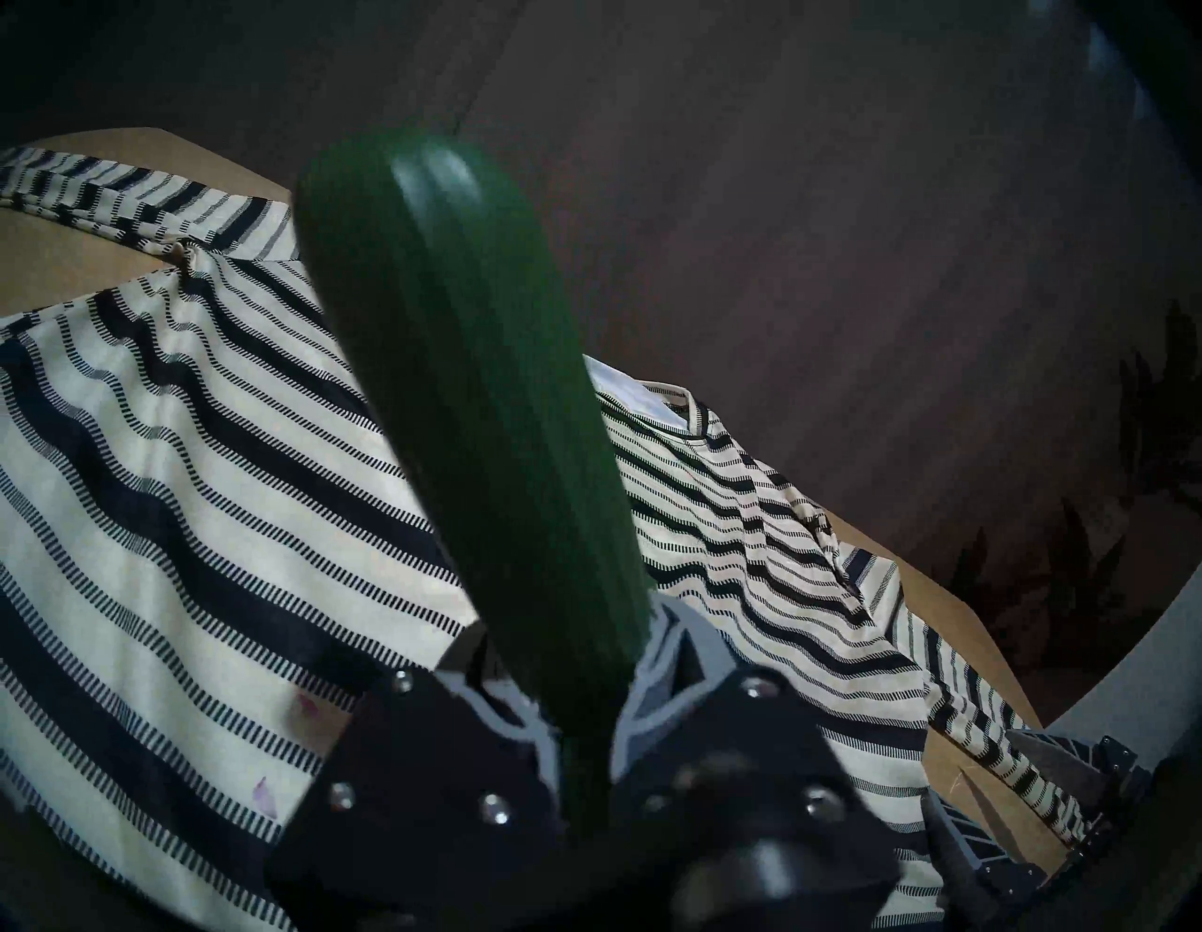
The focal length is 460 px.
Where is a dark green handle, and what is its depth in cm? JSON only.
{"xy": [423, 247], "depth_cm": 5.4}
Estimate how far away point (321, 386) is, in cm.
20.8
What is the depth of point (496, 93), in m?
0.813
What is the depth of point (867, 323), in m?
0.939
